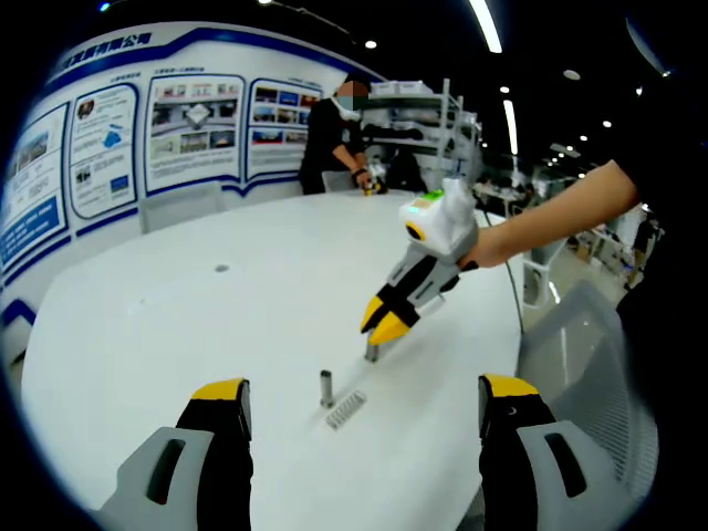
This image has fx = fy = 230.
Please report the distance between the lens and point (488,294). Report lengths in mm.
about 470 millimeters

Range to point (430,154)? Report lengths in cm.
about 233.8 centimeters

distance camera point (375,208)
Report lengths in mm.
about 1128 millimeters

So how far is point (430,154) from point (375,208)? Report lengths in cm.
about 173.5 centimeters

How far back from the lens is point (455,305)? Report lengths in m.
about 0.425 meters

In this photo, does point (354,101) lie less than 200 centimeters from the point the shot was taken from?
yes

